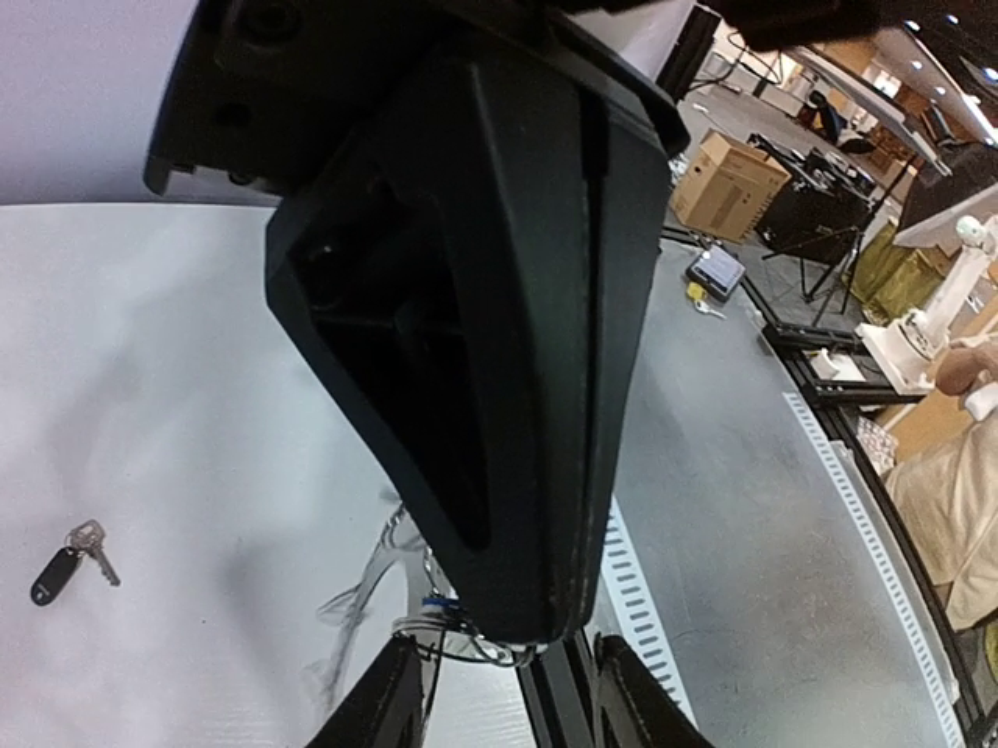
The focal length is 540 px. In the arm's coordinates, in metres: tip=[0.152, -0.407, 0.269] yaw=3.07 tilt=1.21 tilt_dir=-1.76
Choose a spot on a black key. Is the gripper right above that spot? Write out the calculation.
Black key: at (64, 564)
Going straight down, the gripper lands at: (501, 660)
Error right in the image ≈ -0.225 m
Error up in the image ≈ 0.067 m
Image right, in the arm's axes = (cos(yaw), sin(yaw)) = (cos(3.07), sin(3.07)) = (-0.997, 0.072)
Image up, in the arm's axes = (-sin(yaw), cos(yaw)) = (-0.072, -0.997)
Move = error right × image right + error up × image up = -0.225 × (-0.997, 0.072) + 0.067 × (-0.072, -0.997) = (0.220, -0.083) m
Target = tip + move = (0.152, -0.407) + (0.220, -0.083) = (0.372, -0.490) m
Distance to move = √(0.220² + (-0.083)²) = 0.235 m
Lined up (within 0.02 m)? 0.235 ≥ 0.02, so no
